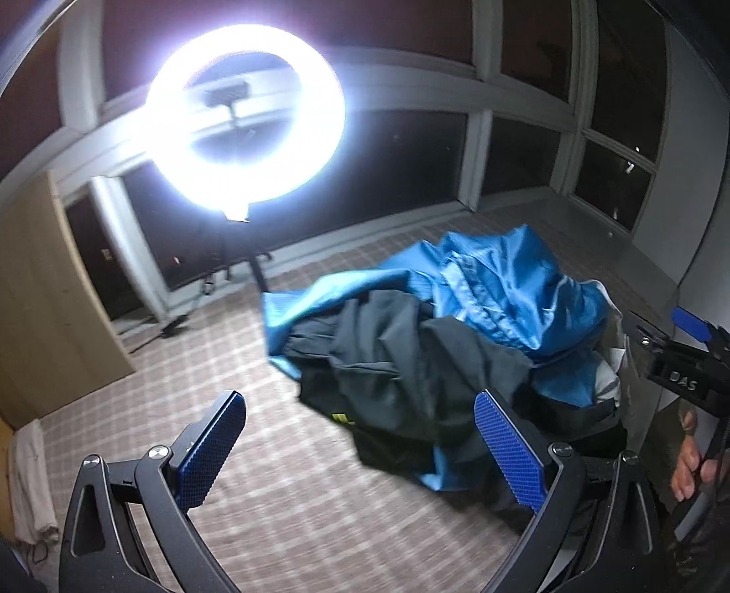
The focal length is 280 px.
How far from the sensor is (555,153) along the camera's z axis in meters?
0.929

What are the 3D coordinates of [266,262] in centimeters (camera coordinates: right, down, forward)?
(-21.5, -10.1, 60.7)

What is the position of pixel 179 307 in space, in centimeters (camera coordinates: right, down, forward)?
(-39.3, 0.1, 51.7)

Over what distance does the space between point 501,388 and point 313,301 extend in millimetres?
285

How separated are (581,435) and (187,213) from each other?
71.4 centimetres

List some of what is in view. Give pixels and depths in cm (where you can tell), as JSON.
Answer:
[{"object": "wooden panel", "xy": [41, 292]}, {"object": "ring light", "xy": [247, 119]}, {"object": "dark grey garment", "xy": [411, 365], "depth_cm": 27.6}, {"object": "folded pale towel", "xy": [28, 484]}, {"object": "checked cloth", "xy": [283, 493], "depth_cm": 28.6}]

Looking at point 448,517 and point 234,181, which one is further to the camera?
point 234,181

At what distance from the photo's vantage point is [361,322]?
37.8 cm

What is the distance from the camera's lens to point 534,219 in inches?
31.40

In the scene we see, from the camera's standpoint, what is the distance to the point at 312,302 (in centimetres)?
41.4

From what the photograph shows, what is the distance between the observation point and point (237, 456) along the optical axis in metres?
0.317

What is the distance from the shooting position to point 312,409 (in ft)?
1.226

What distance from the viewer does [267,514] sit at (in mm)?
263

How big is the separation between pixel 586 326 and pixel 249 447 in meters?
0.489

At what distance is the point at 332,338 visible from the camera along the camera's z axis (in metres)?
0.391

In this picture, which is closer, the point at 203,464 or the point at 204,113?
the point at 203,464

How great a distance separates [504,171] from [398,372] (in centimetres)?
91.2

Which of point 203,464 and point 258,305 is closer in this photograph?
point 203,464
